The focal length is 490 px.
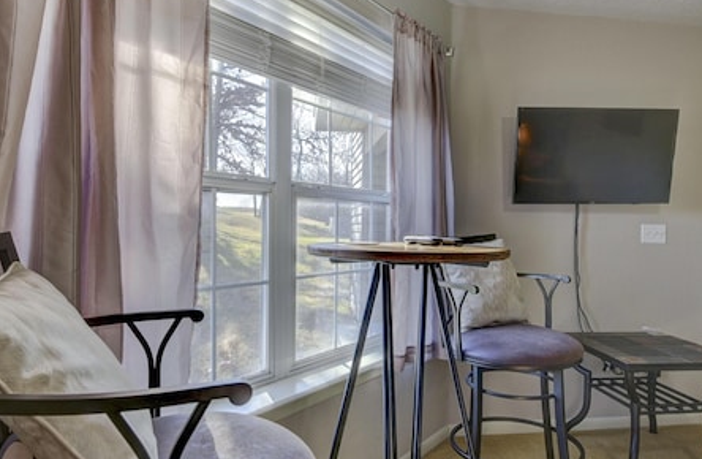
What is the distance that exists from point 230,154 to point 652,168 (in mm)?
2393

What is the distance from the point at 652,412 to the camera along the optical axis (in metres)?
2.30

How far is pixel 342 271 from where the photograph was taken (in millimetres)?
2175

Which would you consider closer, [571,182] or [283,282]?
[283,282]

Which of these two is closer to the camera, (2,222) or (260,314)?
(2,222)

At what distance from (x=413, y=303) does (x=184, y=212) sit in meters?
1.29

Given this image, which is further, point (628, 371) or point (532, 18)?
point (532, 18)

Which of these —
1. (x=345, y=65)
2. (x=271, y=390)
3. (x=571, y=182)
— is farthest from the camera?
(x=571, y=182)

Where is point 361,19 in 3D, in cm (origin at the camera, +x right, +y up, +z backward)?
(5, 90, -211)

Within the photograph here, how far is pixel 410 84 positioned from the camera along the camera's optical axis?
7.44ft

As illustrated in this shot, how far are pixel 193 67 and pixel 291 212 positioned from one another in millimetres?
722

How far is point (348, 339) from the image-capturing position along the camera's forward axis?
2.21 meters

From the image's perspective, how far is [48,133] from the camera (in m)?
1.04

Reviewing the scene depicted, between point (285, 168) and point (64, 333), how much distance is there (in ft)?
3.71

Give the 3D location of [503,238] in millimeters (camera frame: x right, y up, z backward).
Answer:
(895, -51, -2849)

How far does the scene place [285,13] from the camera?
1.79m

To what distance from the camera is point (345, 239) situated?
2203mm

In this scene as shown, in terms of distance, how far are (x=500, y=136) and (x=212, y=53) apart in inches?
72.0

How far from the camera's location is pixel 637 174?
276 centimetres

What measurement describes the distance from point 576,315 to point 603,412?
62 centimetres

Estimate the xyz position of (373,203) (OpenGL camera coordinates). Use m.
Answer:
(0.11, 0.12, -2.34)

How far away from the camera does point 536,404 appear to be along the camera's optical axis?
9.32 ft

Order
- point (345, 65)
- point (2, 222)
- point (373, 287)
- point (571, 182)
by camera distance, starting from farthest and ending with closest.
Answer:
1. point (571, 182)
2. point (345, 65)
3. point (373, 287)
4. point (2, 222)
